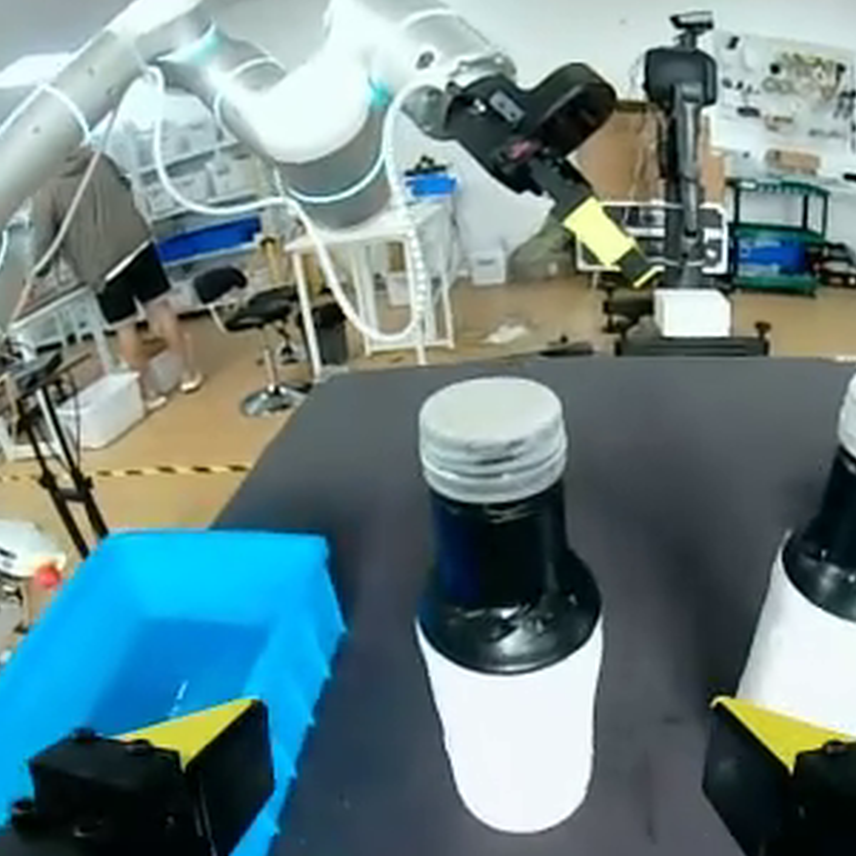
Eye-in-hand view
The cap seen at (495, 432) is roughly 3.8 cm across.
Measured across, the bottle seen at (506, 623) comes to 5.7 cm.
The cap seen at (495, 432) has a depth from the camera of 15.3 cm.
